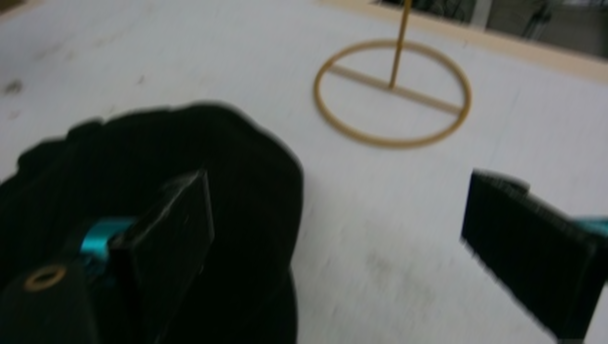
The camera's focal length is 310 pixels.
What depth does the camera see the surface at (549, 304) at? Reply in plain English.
The depth is 6.9 cm.
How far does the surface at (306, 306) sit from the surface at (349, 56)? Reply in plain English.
It comes to 27.5 cm.
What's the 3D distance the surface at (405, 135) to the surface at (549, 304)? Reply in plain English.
23.0 cm
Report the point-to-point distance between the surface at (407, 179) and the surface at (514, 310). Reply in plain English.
That's roughly 11.3 cm.
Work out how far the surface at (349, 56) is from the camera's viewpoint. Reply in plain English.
36.1 cm or so.
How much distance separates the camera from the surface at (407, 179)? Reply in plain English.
Roughly 26.0 cm from the viewpoint.
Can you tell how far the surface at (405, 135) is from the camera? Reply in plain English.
28.7 cm or so.
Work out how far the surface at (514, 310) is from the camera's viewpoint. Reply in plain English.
Close to 19.8 cm.
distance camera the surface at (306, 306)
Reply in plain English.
Its depth is about 20.8 cm.
